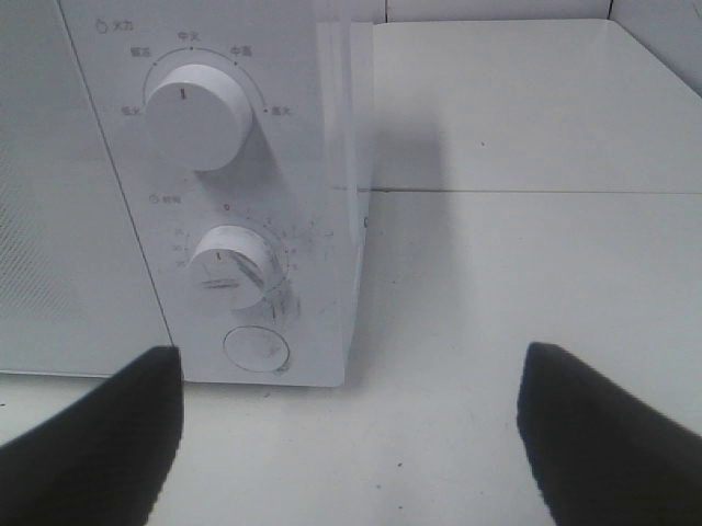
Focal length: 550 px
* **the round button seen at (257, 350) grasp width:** 3.5 cm.
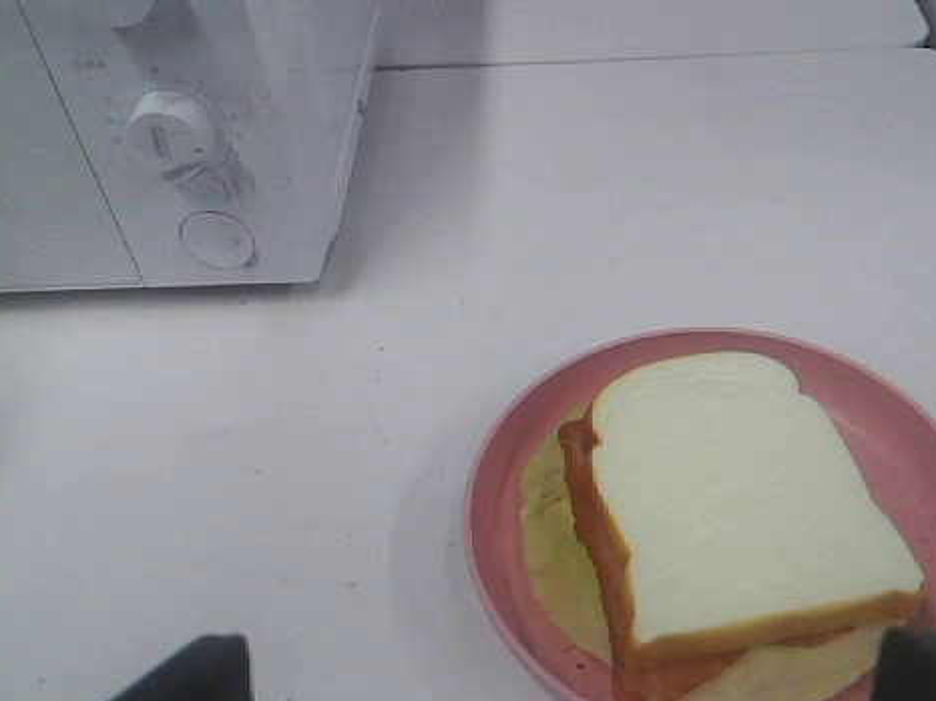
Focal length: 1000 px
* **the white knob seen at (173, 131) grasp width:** 3.6 cm.
